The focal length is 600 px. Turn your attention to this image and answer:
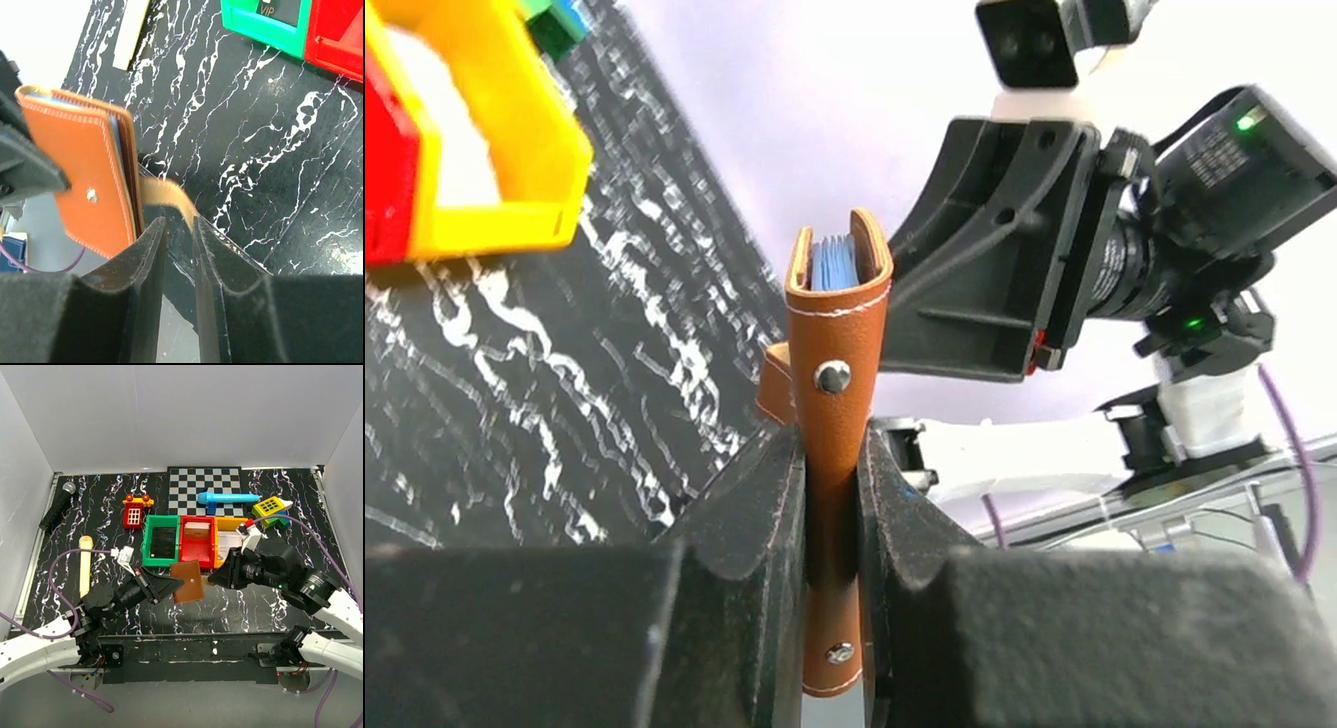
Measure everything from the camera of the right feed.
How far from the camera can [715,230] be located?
26.37 inches

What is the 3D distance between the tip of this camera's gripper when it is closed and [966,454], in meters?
0.363

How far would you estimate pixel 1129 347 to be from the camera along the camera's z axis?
700 mm

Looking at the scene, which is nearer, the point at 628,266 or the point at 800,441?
the point at 800,441

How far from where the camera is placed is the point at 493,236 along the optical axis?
344 millimetres

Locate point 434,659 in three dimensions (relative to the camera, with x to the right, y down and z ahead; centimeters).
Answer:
(-2.1, 1.5, 3.0)

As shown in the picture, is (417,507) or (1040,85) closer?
(1040,85)

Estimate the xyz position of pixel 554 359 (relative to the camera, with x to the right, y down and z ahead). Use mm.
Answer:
(-191, -6, 395)

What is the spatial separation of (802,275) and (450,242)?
0.953ft

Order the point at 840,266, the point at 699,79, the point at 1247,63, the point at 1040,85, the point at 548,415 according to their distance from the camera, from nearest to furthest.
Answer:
the point at 840,266 → the point at 1040,85 → the point at 548,415 → the point at 1247,63 → the point at 699,79

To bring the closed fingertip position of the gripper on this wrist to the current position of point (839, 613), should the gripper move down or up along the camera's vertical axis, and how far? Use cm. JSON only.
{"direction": "down", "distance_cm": 3.8}

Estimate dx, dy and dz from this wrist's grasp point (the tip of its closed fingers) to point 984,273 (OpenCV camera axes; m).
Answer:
(0.057, -0.055, 0.080)

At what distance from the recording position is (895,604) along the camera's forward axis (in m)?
0.056

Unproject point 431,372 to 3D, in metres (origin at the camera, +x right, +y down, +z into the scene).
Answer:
(-0.221, 0.002, 0.318)

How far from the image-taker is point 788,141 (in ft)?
2.349

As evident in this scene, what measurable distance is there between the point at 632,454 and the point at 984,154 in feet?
1.022

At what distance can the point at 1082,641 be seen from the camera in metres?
0.031

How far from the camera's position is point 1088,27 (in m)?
0.223

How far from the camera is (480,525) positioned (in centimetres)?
30.8

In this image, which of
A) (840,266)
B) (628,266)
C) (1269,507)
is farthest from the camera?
(1269,507)

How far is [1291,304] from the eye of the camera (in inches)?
25.13

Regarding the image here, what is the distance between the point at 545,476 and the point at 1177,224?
363mm

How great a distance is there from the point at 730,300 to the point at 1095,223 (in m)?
0.461

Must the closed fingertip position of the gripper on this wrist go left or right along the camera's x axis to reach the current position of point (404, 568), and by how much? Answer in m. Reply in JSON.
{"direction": "left", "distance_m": 0.022}

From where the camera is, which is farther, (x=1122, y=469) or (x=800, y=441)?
(x=1122, y=469)

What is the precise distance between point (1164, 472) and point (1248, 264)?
0.275m

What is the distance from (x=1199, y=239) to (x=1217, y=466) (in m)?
0.306
